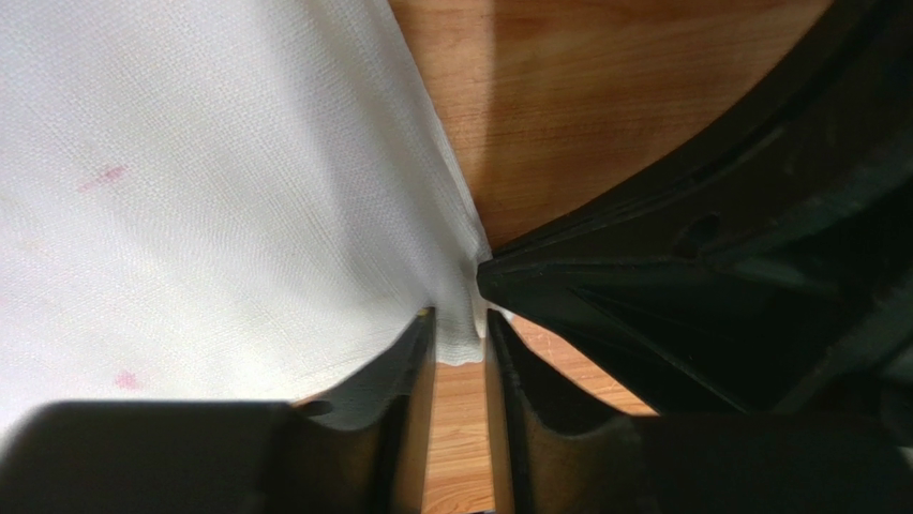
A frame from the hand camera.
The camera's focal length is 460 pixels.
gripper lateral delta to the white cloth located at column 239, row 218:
6.2cm to the left
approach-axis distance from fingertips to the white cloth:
1.0cm
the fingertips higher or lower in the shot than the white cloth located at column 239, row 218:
lower
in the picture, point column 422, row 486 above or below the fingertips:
below
